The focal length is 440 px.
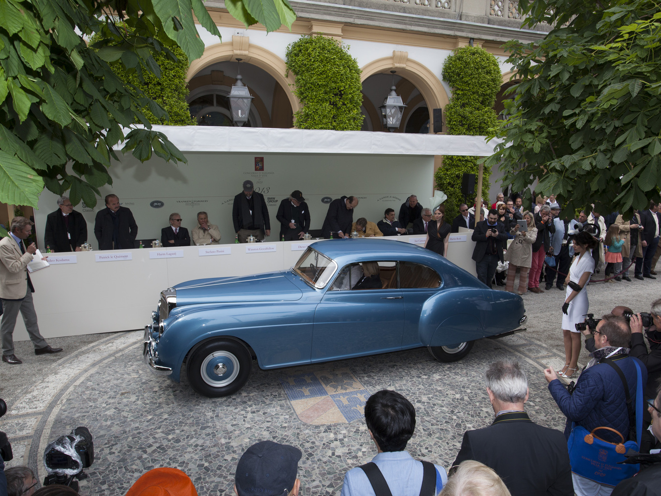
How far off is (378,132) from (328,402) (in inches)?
209

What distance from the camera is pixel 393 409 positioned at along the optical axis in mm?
2074

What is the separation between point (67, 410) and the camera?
4555 millimetres

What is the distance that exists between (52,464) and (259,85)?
1436cm

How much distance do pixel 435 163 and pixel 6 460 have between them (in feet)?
39.6

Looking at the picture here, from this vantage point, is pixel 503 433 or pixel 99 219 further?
pixel 99 219

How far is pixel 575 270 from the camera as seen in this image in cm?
516

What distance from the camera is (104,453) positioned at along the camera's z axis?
386 centimetres

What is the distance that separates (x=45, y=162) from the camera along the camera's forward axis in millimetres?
2194

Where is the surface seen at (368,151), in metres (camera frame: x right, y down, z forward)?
(0.72, -1.82, 8.22)

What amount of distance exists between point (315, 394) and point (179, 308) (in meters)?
1.76

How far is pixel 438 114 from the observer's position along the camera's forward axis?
12.0 metres

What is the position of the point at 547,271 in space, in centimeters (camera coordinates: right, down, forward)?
(487, 54, 972)

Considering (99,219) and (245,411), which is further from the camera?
(99,219)

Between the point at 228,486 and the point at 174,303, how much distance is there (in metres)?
2.11

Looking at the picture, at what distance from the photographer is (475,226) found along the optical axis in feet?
31.7

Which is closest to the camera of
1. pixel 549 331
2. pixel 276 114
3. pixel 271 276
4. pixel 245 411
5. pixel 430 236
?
pixel 245 411

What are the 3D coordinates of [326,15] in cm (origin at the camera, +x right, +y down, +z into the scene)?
(-11, -587, 1102)

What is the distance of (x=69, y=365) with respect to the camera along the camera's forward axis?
5.65 meters

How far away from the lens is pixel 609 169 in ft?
13.1

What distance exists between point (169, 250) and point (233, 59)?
646 cm

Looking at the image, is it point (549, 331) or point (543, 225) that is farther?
point (543, 225)

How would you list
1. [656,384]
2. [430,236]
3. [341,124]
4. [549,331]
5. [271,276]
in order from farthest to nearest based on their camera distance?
[341,124] → [430,236] → [549,331] → [271,276] → [656,384]
